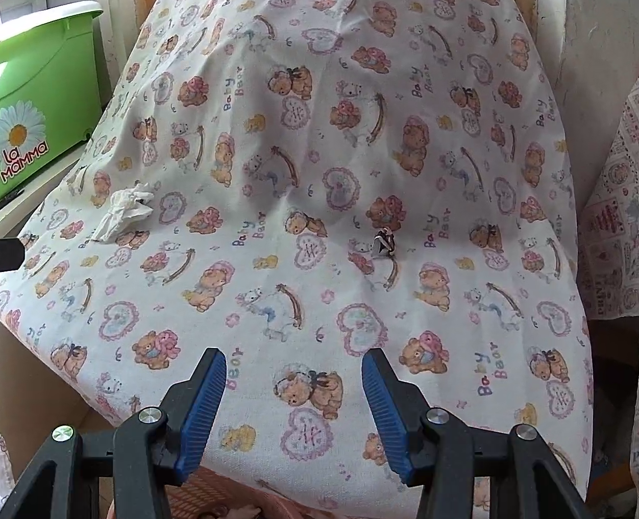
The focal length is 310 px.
Prompt: Say the depth of the small dark scrap at <385, 243>.
Response: Estimated at 23.7 cm.

Prompt: Give me the range from the camera to the surface at <275, 486>.
Response: The surface at <275, 486> sits about 12.2 cm away.

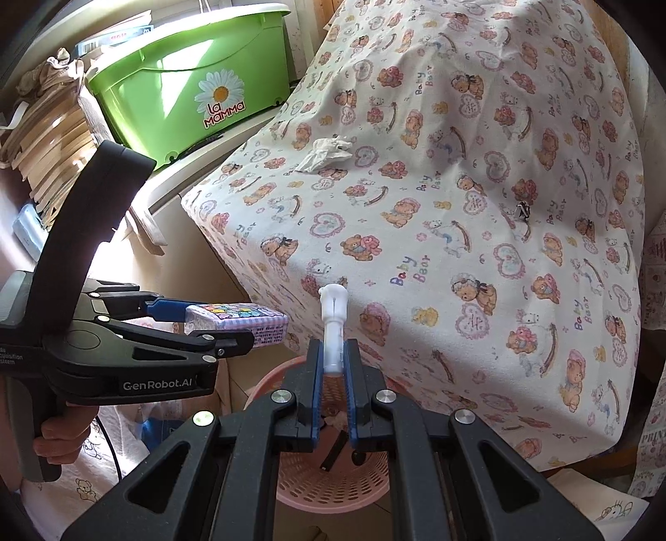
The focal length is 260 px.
Prompt: Say the depth of the small dark clip at <523, 210>.
Response: Estimated at 20.3 cm.

Prompt: Give me the range from the camera to the small white plastic tube at <334, 316>.
Response: The small white plastic tube at <334, 316> sits about 13.8 cm away.

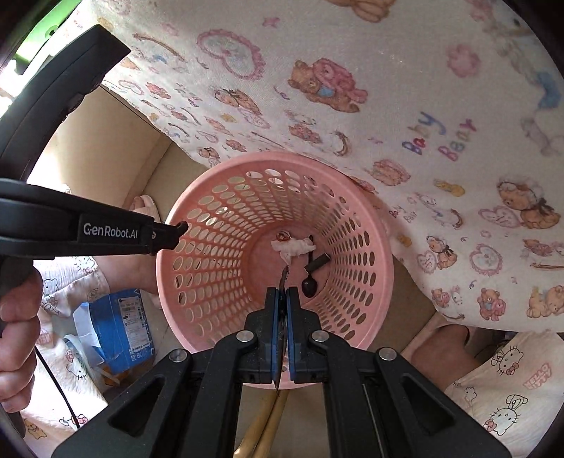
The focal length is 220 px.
Prompt: Say the depth of the surface at <275, 144>.
Response: Estimated at 18.5 cm.

Prompt: Give me the range from the camera to the surface at <250, 202>.
Response: The surface at <250, 202> sits about 29.9 cm away.

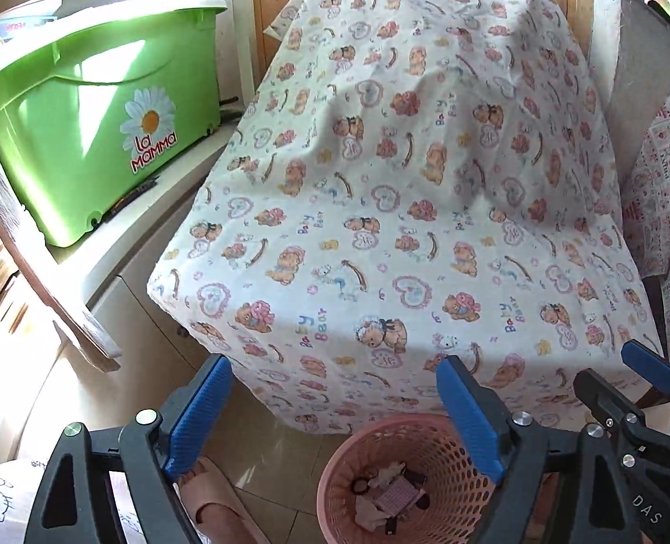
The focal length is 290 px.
Prompt: Say the depth of the pink slipper at <225, 516>.
Response: Estimated at 33.7 cm.

Prompt: Give me the range from the camera to the bear-print cloth at <405, 174>.
Response: The bear-print cloth at <405, 174> sits about 31.9 cm away.

